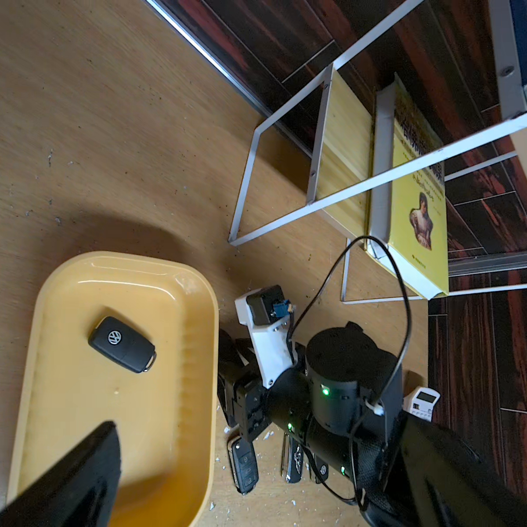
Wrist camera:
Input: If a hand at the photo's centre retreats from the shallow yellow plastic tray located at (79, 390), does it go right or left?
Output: Right
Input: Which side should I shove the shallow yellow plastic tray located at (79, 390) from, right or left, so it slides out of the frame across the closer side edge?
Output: Right
